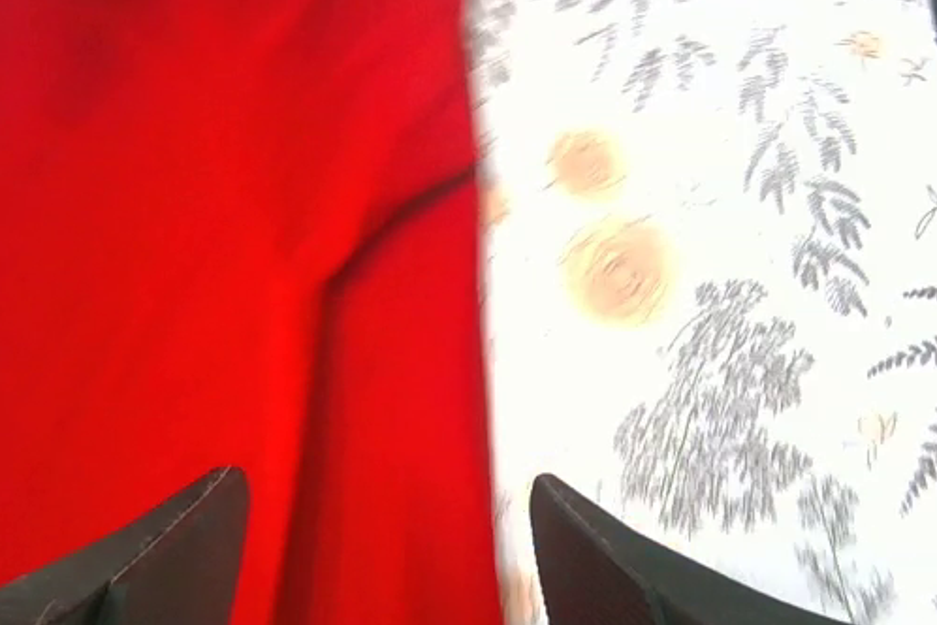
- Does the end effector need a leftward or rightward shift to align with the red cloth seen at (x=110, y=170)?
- left
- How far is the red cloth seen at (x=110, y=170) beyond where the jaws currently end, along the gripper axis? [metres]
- 0.180 metres
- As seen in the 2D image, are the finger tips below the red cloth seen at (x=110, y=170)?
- yes
